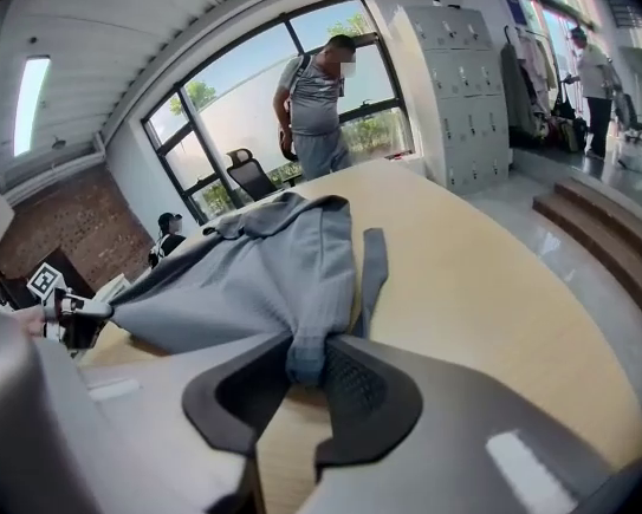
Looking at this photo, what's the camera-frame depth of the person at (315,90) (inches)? The camera is 36 inches from the person at (315,90).
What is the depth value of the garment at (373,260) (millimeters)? That's 192 millimeters.
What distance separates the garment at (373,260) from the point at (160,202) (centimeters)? Roughly 342 centimeters in a straight line.
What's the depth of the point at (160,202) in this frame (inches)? Roughly 85 inches from the viewpoint.
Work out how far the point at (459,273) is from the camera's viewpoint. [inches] I'd estimate 6 inches.
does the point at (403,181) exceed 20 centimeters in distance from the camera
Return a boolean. True
